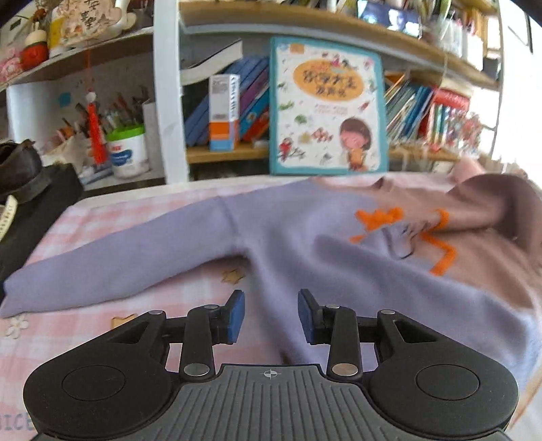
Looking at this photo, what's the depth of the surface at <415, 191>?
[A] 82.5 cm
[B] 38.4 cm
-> B
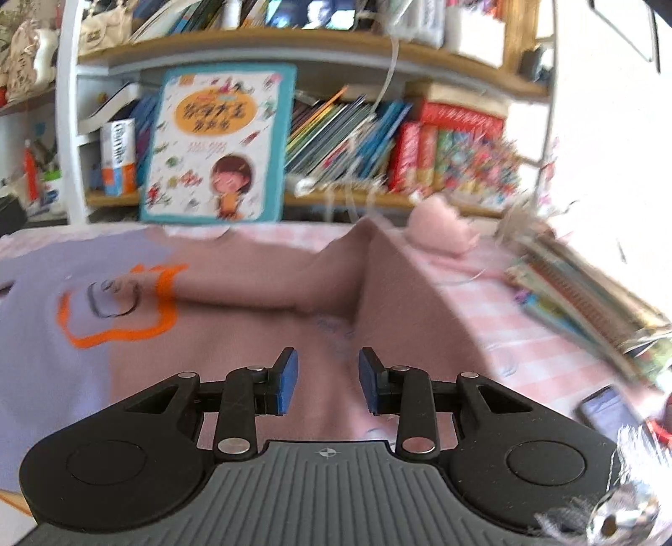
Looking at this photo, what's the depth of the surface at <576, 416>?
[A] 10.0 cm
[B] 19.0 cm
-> B
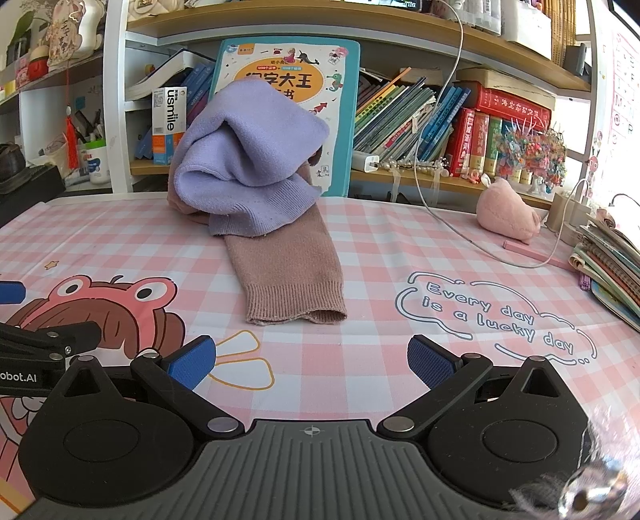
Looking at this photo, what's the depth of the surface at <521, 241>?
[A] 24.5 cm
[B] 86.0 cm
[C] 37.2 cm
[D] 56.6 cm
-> C
